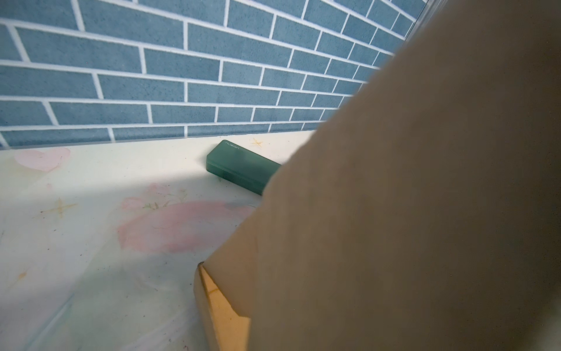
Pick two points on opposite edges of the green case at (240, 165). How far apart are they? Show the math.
Actual span ≈ 6.7 cm
Edges: (233, 183), (248, 150)
Span in the image = √((248 - 233)² + (183 - 150)²) = 36 px
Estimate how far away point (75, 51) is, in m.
0.263
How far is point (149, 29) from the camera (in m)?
0.285
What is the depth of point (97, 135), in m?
0.340
